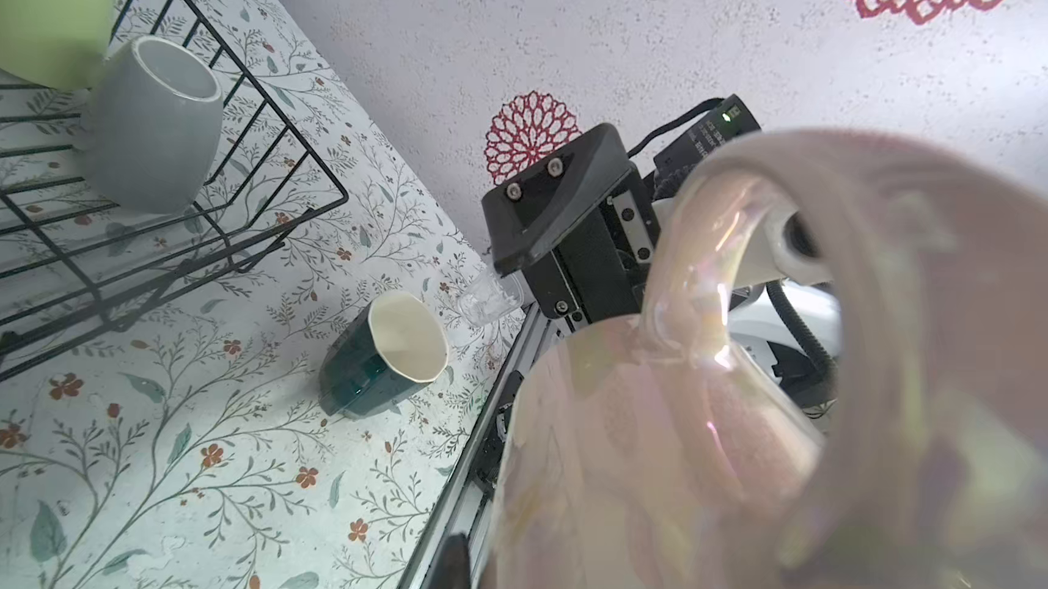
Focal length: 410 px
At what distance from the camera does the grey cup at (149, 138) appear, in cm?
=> Around 28.9 cm.
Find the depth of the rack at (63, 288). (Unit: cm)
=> I'd say 28.9 cm.
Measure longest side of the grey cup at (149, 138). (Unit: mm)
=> close to 122 mm
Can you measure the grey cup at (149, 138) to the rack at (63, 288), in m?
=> Close to 0.117 m.
